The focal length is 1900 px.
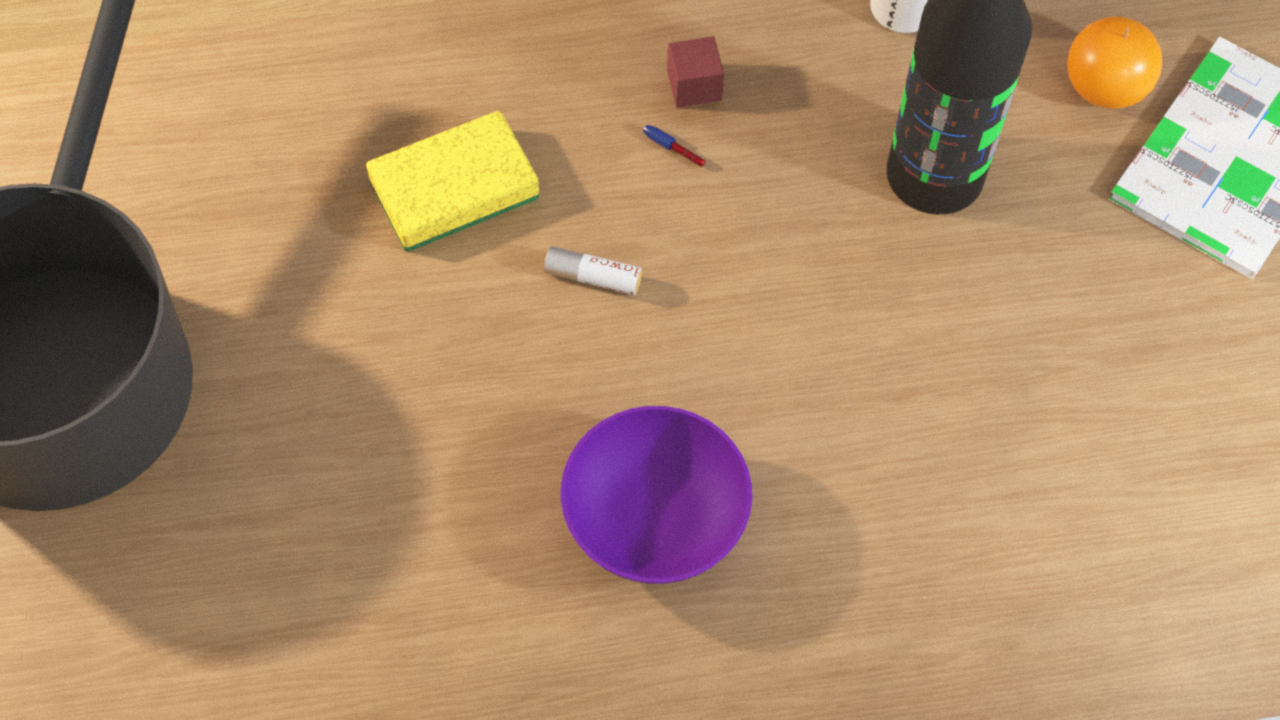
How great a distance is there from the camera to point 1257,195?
1444mm

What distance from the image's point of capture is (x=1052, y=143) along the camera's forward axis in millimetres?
1477

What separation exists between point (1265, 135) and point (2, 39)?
1491 mm

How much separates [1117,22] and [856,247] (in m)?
0.267

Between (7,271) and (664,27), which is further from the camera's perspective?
(664,27)

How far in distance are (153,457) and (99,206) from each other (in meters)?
0.179

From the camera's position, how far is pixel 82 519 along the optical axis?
4.340 ft

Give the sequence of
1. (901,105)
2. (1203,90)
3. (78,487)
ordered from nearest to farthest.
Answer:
(78,487) → (901,105) → (1203,90)

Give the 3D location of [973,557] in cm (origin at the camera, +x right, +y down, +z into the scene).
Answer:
(23.1, 13.7, 131.8)

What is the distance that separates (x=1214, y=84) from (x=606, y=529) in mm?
605

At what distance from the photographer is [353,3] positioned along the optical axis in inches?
90.41

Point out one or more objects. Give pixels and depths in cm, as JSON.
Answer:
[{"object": "battery", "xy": [592, 270], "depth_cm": 139.7}, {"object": "book", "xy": [1215, 162], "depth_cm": 145.8}]

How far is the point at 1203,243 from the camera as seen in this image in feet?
4.675

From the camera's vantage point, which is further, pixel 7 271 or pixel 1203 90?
pixel 1203 90

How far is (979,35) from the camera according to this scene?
126.4 cm

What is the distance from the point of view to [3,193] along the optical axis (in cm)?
131.4

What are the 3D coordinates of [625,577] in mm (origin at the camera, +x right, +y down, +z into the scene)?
(-10, 145, 1268)

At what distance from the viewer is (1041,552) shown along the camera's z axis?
1.321m
